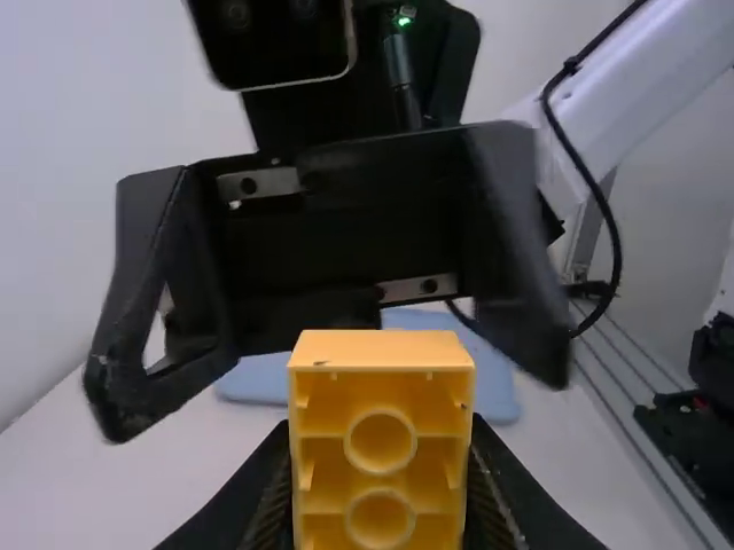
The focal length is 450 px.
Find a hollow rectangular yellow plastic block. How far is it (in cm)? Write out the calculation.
Location: (381, 407)
Edge pixels: (290, 440), (469, 440)
Apparent size = 469 - 290 = 179 px
Real size ≈ 3.1 cm
Depth = focal length × real size / apparent size = 450 × 3.1 / 179 = 7.8 cm
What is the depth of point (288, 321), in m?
0.155
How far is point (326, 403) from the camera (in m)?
0.077
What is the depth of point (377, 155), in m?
0.138
